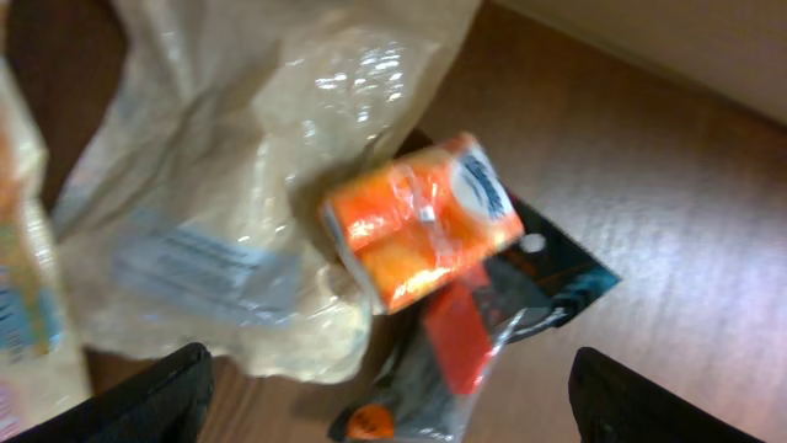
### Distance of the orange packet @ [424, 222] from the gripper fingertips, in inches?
2.7 in.

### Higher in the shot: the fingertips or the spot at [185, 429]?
The fingertips.

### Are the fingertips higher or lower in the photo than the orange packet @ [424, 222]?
Lower.

